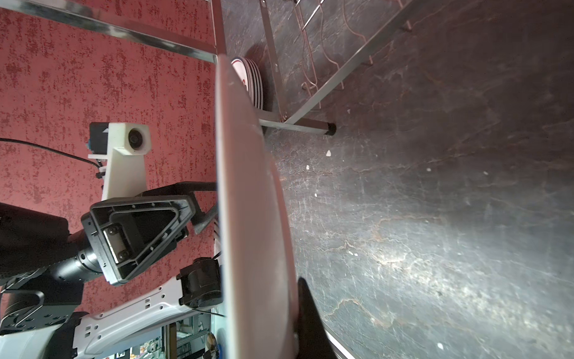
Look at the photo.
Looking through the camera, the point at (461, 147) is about 18 cm away.
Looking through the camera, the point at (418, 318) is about 21 cm away.
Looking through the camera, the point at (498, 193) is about 16 cm away.
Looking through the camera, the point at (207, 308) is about 41 cm away.
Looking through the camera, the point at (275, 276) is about 7 cm away.
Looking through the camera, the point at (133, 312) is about 39 cm away.
